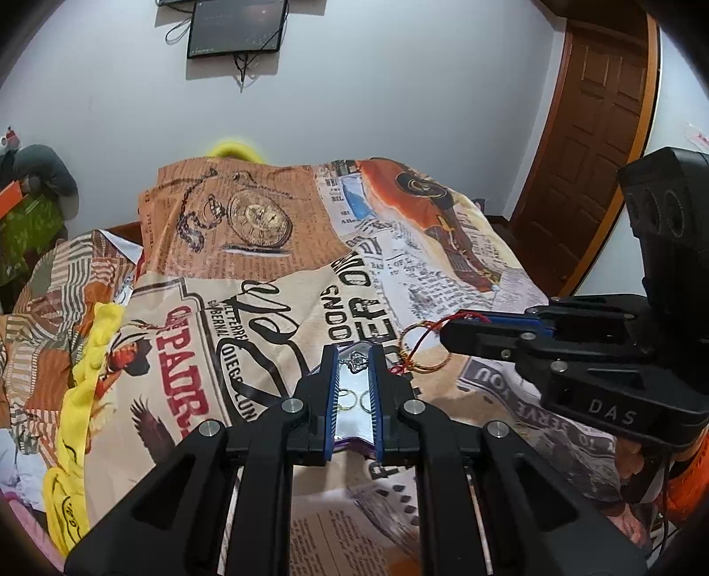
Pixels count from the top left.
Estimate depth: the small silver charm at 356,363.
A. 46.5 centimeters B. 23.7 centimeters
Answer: B. 23.7 centimeters
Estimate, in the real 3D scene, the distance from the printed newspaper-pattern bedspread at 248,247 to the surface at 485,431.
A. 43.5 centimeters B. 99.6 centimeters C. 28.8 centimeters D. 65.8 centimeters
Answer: A. 43.5 centimeters
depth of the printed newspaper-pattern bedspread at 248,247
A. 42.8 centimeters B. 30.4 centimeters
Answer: A. 42.8 centimeters
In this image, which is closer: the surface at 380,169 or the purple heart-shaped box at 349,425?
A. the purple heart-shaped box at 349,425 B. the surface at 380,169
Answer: A. the purple heart-shaped box at 349,425
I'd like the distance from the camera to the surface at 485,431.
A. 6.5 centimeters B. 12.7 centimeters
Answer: A. 6.5 centimeters
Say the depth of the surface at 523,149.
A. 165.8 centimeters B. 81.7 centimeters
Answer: A. 165.8 centimeters
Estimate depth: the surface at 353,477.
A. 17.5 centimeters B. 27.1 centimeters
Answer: A. 17.5 centimeters
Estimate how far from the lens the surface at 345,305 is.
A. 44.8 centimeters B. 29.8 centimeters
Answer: B. 29.8 centimeters
